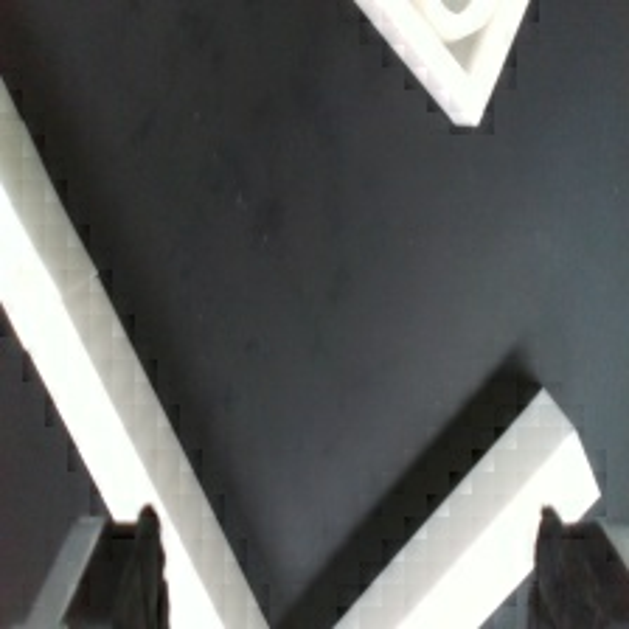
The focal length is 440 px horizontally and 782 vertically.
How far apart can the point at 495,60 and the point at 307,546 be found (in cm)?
14.7

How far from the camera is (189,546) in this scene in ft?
0.637

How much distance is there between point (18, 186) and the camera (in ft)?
0.601

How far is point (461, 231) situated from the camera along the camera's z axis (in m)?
0.198

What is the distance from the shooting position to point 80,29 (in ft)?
0.633

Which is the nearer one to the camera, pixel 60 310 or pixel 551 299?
pixel 60 310

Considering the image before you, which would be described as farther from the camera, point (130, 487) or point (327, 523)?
point (327, 523)

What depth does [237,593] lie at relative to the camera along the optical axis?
0.210 metres

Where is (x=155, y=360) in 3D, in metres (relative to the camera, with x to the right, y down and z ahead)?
(-0.076, 0.013, 0.207)

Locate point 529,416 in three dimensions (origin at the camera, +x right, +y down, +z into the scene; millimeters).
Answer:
(95, 27, 201)

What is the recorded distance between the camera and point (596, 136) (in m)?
0.194

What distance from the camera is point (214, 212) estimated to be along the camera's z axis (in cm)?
20.0

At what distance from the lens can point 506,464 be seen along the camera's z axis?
197mm

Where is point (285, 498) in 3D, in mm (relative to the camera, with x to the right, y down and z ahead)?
(-16, 52, 215)

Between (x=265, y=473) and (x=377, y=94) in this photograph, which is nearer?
(x=377, y=94)

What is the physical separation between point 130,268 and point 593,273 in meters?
0.210

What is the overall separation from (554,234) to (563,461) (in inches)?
2.22

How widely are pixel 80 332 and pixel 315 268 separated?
100 millimetres

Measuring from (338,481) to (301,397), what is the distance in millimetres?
30

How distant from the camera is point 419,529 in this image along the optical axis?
216 millimetres

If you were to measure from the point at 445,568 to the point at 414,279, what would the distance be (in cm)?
7.2
